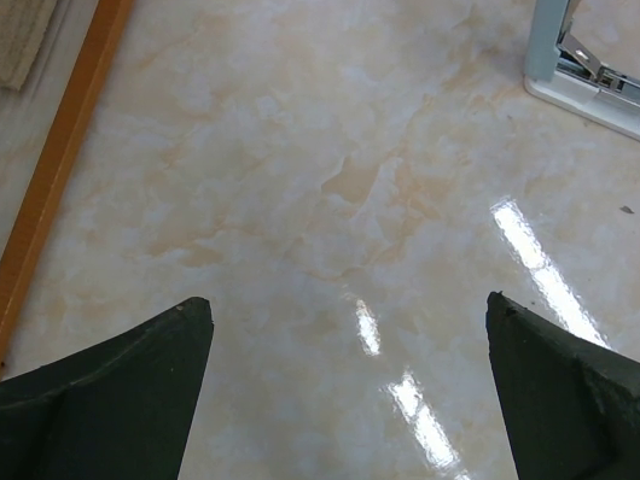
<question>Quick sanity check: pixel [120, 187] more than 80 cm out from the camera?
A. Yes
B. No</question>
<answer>B. No</answer>
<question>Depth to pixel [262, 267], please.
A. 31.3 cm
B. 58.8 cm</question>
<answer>A. 31.3 cm</answer>
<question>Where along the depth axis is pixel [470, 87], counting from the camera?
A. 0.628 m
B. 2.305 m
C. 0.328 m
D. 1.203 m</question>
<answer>C. 0.328 m</answer>
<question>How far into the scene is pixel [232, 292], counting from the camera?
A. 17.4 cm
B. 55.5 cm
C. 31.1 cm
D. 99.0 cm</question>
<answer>C. 31.1 cm</answer>
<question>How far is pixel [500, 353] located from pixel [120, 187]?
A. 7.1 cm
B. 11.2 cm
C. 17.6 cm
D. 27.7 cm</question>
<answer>D. 27.7 cm</answer>
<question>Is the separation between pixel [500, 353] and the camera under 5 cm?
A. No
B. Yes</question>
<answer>A. No</answer>
